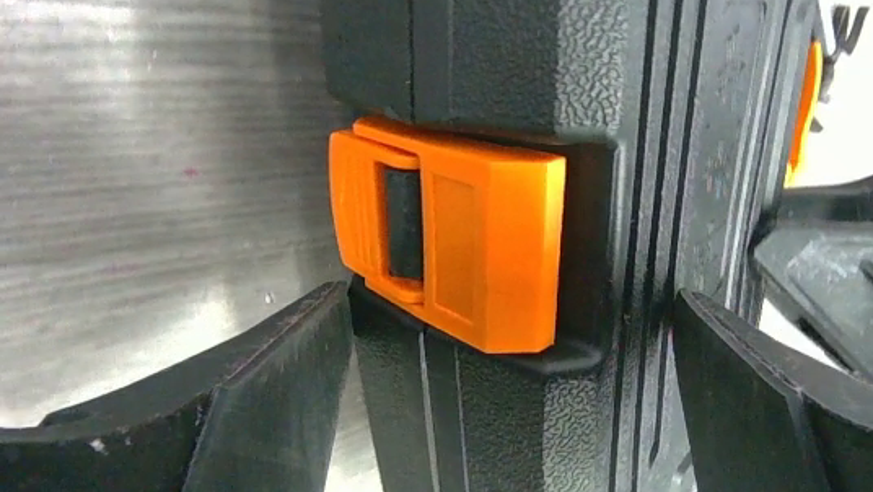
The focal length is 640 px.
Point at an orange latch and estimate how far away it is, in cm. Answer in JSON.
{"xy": [491, 199], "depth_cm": 11.4}
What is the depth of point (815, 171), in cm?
41.8
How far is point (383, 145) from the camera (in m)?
0.128
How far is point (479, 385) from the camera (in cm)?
13.4
